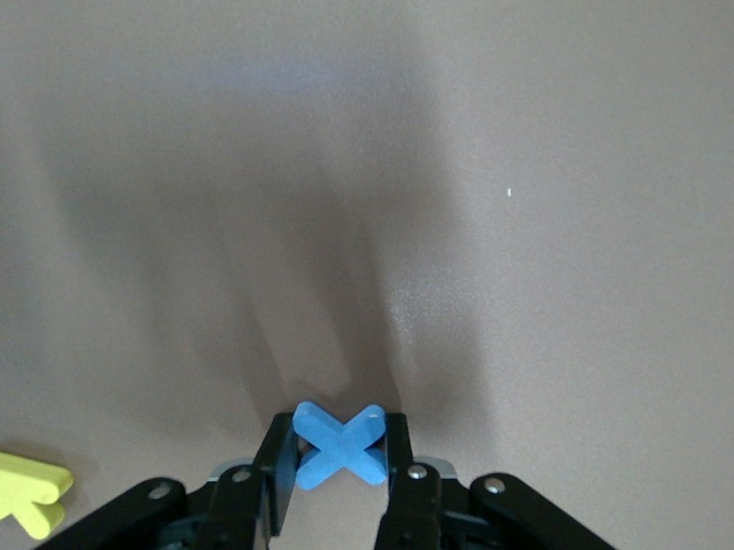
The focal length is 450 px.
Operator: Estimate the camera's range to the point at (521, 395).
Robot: Approximately 15.4 centimetres.
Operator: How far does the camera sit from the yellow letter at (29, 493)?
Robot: Around 14.7 centimetres.
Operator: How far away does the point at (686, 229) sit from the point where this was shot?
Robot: Looks like 14.8 centimetres.
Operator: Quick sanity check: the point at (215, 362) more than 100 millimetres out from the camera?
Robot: yep
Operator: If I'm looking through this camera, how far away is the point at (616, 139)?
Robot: Maybe 14.3 centimetres.
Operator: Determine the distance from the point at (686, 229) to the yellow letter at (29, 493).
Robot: Approximately 23.7 centimetres.
